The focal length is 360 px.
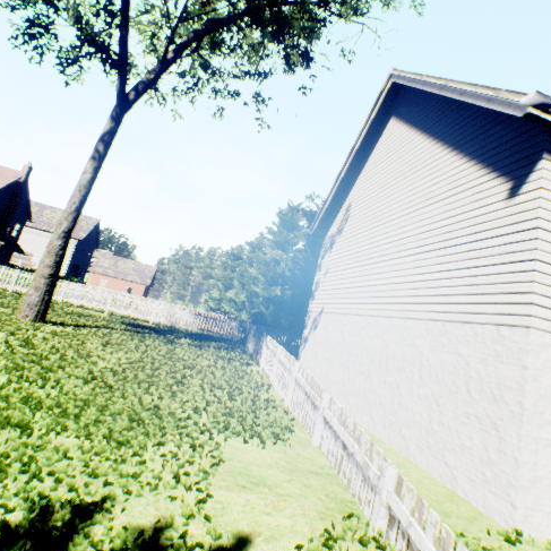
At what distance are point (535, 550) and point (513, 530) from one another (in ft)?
0.96

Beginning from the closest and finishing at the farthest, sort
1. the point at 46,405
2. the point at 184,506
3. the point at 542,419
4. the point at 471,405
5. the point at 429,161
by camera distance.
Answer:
the point at 184,506 → the point at 542,419 → the point at 46,405 → the point at 471,405 → the point at 429,161

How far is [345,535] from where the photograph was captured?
12.2ft

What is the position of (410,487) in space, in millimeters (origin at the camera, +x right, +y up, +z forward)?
(1304, -2012, 3651)

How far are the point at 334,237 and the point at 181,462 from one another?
10645 millimetres

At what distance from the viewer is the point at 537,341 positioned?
5155 millimetres

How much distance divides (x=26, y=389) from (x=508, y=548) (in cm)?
681

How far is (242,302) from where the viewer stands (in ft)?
112

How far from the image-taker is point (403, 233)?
29.8 ft

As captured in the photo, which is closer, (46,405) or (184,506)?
(184,506)

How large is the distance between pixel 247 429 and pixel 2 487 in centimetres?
350

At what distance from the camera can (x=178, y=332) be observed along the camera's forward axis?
21.2 meters

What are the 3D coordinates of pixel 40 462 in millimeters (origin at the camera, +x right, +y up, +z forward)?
(-2500, -1964, 4154)

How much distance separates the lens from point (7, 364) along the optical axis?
6.75m

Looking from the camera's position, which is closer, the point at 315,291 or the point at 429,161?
the point at 429,161

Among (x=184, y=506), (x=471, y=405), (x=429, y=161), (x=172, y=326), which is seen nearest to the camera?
(x=184, y=506)

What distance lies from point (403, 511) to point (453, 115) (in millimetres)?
8068

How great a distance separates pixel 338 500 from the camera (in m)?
4.61

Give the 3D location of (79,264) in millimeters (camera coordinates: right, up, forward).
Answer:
(-30290, 2036, 57341)

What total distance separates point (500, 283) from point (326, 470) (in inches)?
156

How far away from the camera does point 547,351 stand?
518 centimetres

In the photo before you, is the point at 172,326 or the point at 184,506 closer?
the point at 184,506

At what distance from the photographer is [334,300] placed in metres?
12.5
